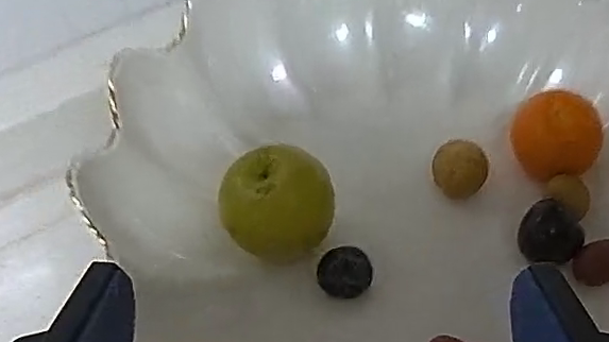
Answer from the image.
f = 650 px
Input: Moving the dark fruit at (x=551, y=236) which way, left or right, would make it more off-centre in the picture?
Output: right
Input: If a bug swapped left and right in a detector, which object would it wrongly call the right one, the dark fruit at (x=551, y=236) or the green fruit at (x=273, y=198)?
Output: the green fruit
